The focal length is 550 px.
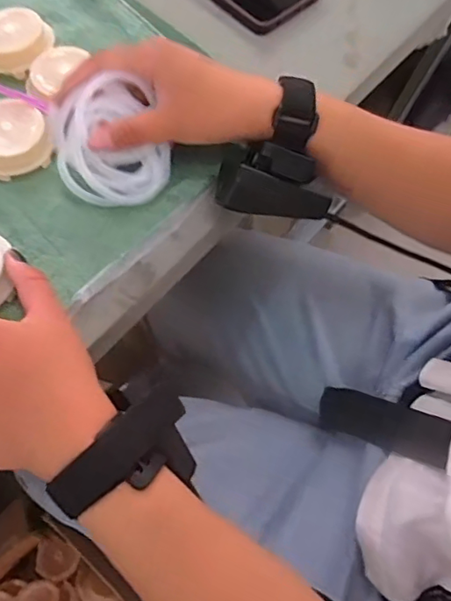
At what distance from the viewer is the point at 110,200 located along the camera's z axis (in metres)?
0.350

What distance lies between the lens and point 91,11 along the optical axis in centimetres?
41.4

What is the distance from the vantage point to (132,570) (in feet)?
0.916

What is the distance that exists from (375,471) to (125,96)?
0.296 m

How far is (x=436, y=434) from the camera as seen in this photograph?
35.8 centimetres

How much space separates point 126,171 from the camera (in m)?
0.350

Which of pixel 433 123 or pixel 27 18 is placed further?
pixel 433 123

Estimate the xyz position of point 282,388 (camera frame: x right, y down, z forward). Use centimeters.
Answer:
(5.0, 7.8, 50.1)

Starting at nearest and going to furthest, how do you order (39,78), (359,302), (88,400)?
1. (88,400)
2. (39,78)
3. (359,302)

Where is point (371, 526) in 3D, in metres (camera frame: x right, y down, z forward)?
(0.089, 0.138, 0.354)

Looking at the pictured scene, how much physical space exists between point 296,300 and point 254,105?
21.7 cm

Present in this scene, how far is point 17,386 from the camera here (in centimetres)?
27.6

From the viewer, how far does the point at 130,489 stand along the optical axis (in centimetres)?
27.5

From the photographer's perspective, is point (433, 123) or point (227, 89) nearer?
point (227, 89)

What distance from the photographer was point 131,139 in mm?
333

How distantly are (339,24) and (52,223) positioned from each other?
297mm

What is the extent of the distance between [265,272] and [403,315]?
12.7cm

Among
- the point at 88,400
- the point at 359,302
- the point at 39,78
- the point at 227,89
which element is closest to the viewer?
the point at 88,400

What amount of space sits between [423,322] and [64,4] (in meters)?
0.388

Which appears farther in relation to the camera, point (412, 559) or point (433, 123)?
point (433, 123)

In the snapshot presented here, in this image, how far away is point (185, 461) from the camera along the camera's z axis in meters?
0.336

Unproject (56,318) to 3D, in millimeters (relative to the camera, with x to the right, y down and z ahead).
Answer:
(-96, 10, 305)

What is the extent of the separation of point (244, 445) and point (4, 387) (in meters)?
0.240
